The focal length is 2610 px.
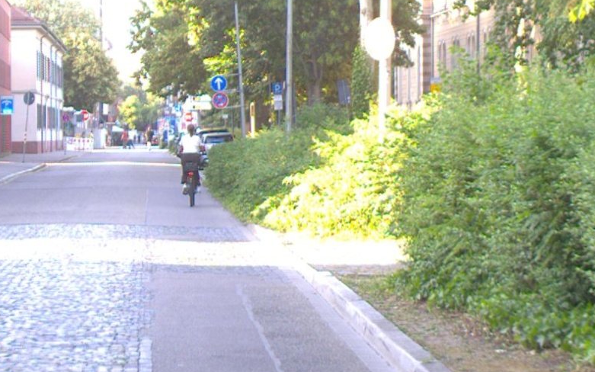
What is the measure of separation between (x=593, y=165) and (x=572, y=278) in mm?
1202

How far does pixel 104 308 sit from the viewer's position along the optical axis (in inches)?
944

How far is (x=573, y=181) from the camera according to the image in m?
18.5

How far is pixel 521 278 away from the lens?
774 inches

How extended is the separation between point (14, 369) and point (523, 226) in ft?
13.9

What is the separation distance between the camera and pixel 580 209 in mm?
18215

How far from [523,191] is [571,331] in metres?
1.95

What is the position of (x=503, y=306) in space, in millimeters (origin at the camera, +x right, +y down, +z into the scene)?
(1599, 928, 20355)

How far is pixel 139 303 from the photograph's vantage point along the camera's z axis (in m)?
24.7

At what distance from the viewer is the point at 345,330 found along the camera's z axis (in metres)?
21.8

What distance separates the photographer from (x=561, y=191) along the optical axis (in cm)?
1861

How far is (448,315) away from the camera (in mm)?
22493

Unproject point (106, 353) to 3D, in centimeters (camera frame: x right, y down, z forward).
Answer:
(-144, 125, 1957)

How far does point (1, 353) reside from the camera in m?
19.1

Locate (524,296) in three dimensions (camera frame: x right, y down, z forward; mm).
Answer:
(1732, 840, 20086)
